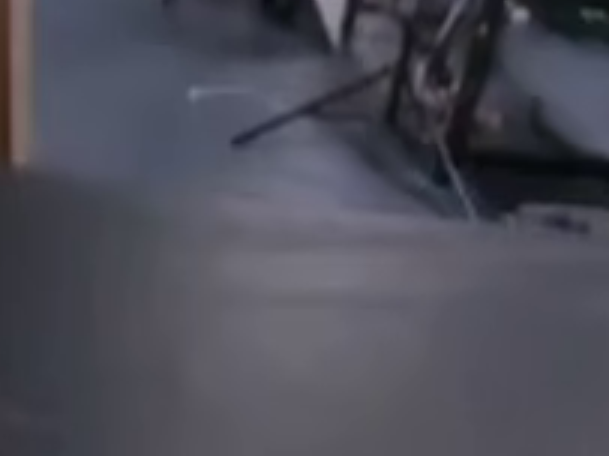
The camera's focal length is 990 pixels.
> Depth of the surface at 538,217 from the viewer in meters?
2.35
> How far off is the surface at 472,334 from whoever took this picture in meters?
0.40
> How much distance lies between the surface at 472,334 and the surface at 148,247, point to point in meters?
0.14
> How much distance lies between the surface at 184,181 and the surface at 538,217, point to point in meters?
0.83
